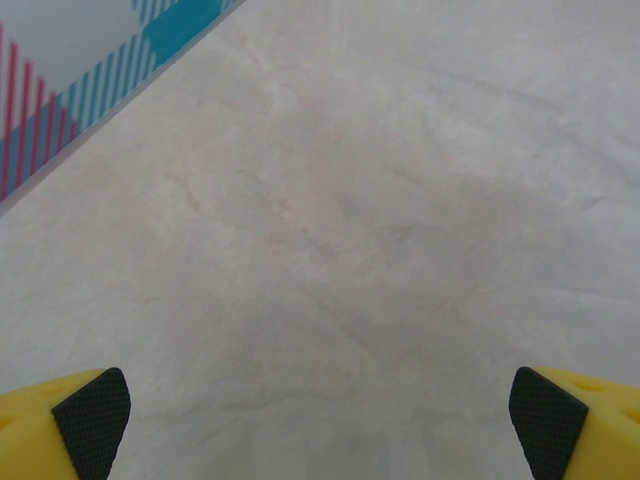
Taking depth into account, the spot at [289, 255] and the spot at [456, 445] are 10.0cm apart.
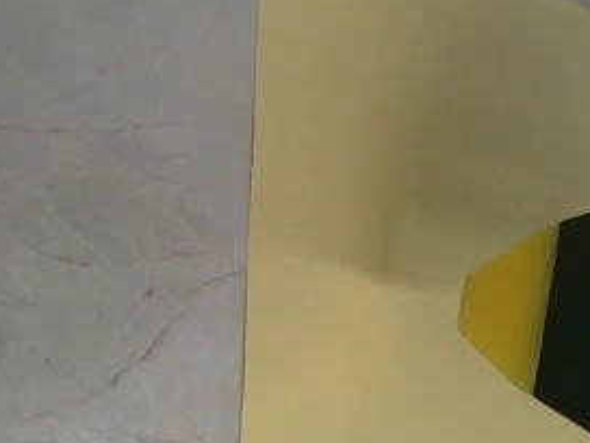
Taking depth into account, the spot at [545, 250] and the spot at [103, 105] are 9.3cm apart.
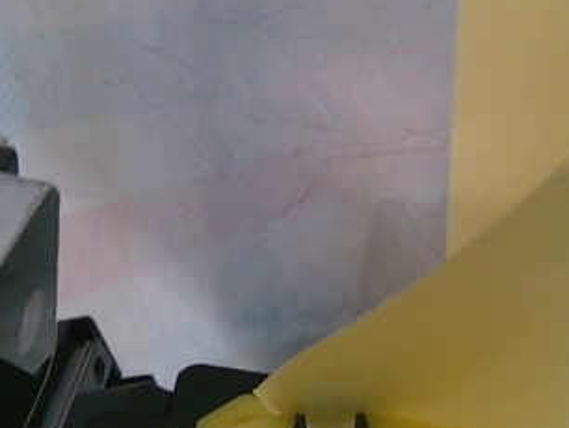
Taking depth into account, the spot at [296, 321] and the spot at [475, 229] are 7.7cm apart.
